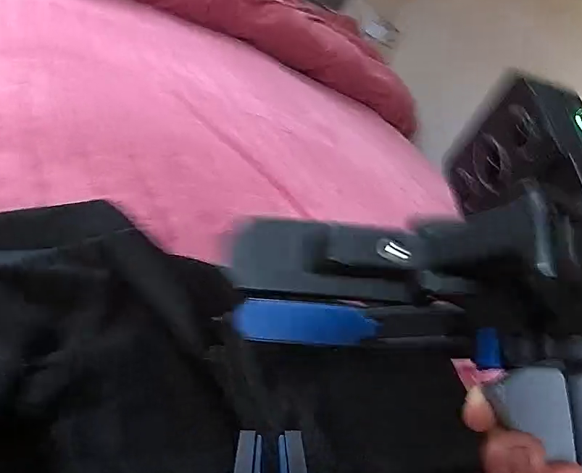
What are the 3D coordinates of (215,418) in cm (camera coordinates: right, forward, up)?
(-4.3, 23.9, -10.4)

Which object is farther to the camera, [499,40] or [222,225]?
[499,40]

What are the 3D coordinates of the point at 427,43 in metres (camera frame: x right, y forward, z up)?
(0.780, 2.345, 1.149)

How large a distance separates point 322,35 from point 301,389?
126.6 cm

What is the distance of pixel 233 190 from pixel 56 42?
351mm

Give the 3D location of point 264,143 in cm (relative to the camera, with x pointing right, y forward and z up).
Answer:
(-3.7, 64.8, 13.7)

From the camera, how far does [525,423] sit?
0.457 ft

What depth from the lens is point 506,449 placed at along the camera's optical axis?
0.14 m

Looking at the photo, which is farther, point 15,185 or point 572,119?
point 15,185

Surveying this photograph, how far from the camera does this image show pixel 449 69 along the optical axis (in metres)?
2.25

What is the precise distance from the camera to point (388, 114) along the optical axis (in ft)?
5.36

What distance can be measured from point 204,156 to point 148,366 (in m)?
0.32

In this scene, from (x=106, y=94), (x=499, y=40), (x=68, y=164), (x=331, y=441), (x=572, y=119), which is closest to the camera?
(x=572, y=119)

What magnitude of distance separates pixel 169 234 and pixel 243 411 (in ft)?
0.56

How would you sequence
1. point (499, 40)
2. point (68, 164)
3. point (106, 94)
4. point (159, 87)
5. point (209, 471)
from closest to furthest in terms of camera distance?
point (209, 471)
point (68, 164)
point (106, 94)
point (159, 87)
point (499, 40)

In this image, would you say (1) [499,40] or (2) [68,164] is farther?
(1) [499,40]

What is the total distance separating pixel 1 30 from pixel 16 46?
5.9 centimetres

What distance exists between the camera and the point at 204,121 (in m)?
0.59

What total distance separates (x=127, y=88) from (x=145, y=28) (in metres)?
0.36

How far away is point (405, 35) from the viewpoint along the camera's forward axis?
243.8 cm

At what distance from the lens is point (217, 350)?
267mm

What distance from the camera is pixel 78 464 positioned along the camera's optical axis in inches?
6.50

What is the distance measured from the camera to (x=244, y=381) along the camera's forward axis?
10.28 inches
